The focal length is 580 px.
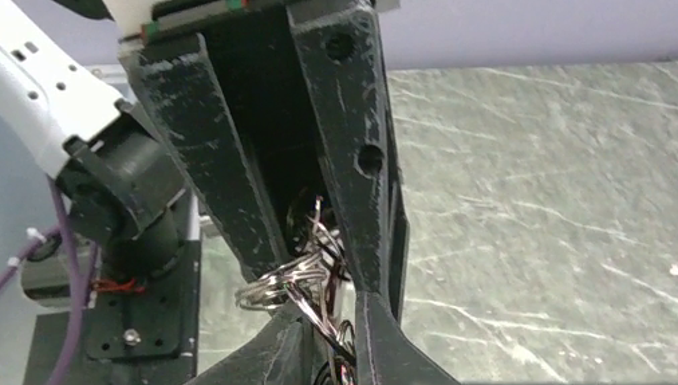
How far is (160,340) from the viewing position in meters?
0.45

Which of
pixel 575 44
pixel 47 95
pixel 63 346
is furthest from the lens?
pixel 575 44

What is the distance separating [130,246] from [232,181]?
0.32 meters

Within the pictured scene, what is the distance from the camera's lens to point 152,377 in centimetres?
44.0

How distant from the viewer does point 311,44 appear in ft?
0.49

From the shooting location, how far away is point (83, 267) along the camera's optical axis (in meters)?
0.49

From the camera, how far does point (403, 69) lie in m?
0.76

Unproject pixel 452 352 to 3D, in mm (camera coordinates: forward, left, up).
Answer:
(463, -92, -130)

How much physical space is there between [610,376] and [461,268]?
15.0 cm

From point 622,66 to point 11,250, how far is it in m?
0.73

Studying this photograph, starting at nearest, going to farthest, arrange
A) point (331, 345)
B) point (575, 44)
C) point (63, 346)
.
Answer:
1. point (331, 345)
2. point (63, 346)
3. point (575, 44)

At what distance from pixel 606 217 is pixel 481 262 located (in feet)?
0.48

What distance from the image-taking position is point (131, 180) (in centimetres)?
39.9

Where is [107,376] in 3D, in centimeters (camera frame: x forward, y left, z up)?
(43.7, 17.5, -14.0)

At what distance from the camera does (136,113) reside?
0.42 metres

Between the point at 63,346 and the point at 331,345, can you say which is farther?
the point at 63,346

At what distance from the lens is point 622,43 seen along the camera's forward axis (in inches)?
30.46

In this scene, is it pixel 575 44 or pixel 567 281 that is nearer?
pixel 567 281

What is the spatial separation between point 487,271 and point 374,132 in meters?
0.39

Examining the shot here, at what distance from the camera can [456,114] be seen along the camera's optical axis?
0.67 m

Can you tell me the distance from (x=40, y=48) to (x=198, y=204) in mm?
209

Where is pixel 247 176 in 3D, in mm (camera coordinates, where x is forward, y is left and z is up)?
(164, 26, 4)

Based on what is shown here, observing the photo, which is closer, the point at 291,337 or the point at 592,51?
the point at 291,337
